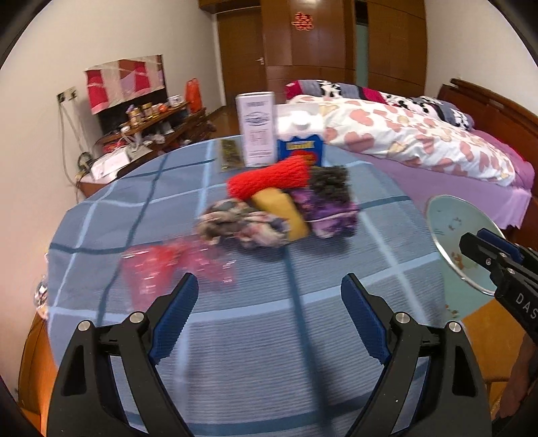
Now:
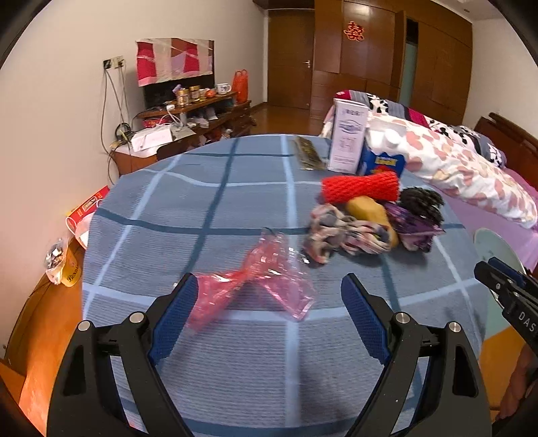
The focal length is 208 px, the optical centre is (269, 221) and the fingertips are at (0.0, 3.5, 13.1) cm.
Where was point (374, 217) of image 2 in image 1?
[274, 209]
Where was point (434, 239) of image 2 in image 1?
[362, 219]
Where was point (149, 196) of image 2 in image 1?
[88, 224]
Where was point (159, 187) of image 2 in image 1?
[95, 215]
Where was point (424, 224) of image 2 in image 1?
[335, 205]
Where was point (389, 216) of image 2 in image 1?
[296, 204]
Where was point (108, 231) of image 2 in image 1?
[60, 260]
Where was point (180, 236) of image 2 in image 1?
[109, 256]
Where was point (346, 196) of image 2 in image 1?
[249, 192]
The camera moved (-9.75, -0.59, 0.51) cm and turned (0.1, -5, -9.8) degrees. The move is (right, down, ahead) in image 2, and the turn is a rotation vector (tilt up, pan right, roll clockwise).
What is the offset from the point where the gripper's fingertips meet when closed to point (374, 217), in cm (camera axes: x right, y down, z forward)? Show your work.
In image 1: (274, 209)
Lens distortion: too large to triangulate
Estimated depth ≈ 23.0 cm
Right of the camera ≈ 12.8 cm
Down from the camera ≈ -0.4 cm
From the fingertips = (right, down, depth) − fingertips = (12.8, -0.4, 23.0) − (0.0, 3.5, 13.1) = (12.8, -3.9, 9.9) cm
Between the fingers? no
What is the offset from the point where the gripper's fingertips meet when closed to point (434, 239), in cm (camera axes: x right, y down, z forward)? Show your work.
In image 1: (362, 219)
Lens distortion: too large to triangulate
Estimated depth ≈ 22.4 cm
Right of the camera ≈ 23.3 cm
Down from the camera ≈ 2.6 cm
From the fingertips = (right, down, depth) − fingertips = (23.3, 2.6, 22.4) − (0.0, 3.5, 13.1) = (23.3, -0.9, 9.3) cm
Between the fingers? no
